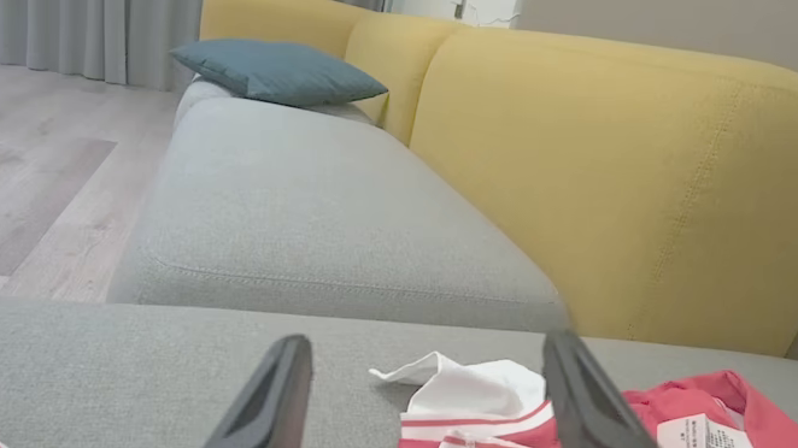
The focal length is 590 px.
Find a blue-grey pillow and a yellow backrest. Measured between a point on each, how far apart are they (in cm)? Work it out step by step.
Blue-grey pillow: pixel (286, 74), depth ≈ 162.0 cm
Yellow backrest: pixel (667, 164), depth ≈ 70.9 cm
Offset across the image ≈ 81.7 cm
Depth offset = 162.0 - 70.9 = 91.1 cm
Distance = √(offset across the image² + depth offset²) = √(81.7² + 91.1²) = 122.4 cm
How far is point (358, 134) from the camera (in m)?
1.42
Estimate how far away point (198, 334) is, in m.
0.42
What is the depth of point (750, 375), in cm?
59.5
